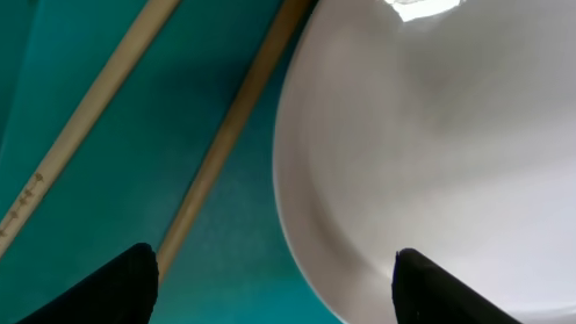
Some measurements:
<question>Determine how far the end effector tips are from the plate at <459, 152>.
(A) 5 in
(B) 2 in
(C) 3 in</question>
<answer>C</answer>
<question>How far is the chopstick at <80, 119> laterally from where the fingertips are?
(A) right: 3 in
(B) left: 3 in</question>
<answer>B</answer>
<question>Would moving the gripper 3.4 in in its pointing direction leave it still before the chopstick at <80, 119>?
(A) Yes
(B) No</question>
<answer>B</answer>
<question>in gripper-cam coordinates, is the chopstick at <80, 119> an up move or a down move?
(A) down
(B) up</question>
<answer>B</answer>
